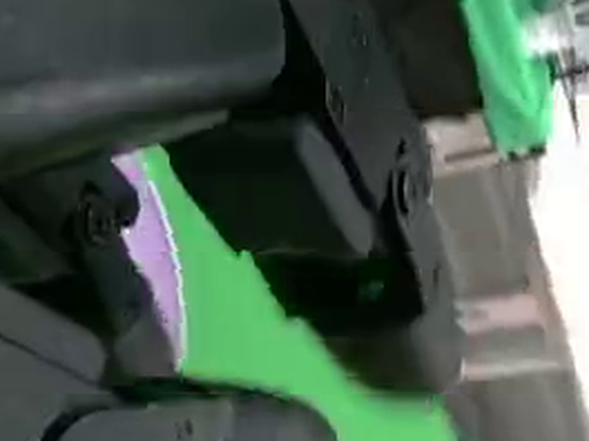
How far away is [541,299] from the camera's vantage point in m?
1.33

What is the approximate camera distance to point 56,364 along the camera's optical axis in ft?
0.34

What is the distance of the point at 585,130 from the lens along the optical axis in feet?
5.72

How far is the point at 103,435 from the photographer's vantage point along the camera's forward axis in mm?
105

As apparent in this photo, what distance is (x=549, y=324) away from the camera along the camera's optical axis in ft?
4.50

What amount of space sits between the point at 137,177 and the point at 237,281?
5.41 inches

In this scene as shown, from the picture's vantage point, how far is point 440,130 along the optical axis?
115.0 centimetres

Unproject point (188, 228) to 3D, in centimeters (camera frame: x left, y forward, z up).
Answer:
(5.7, 48.1, -0.5)

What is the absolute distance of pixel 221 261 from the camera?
0.51m

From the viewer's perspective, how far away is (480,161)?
1.17 metres

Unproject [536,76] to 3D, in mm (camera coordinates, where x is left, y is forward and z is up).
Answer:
(-301, 1120, 177)

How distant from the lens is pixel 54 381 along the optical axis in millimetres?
102

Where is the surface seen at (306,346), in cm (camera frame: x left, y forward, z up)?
(-0.8, 58.3, -8.5)
